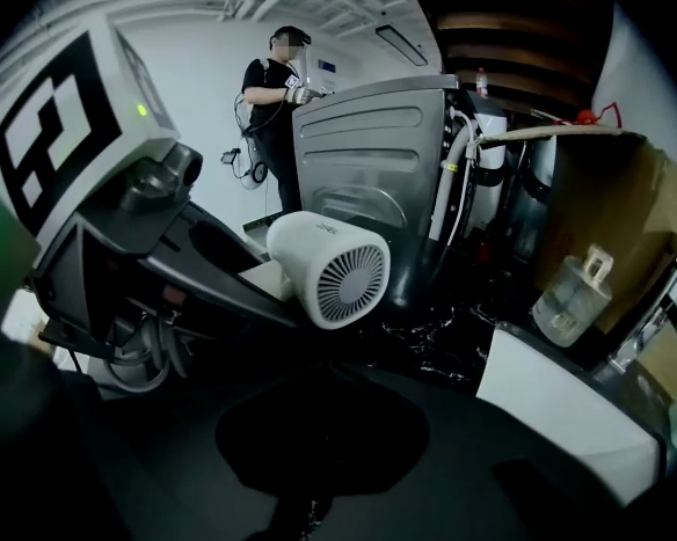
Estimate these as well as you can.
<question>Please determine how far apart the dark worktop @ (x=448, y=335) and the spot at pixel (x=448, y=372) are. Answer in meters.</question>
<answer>0.035 meters.</answer>
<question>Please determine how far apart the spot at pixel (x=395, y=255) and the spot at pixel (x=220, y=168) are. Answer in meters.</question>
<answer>1.821 meters.</answer>
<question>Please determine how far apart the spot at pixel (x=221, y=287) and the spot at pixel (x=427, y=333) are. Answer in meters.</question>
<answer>0.157 meters.</answer>
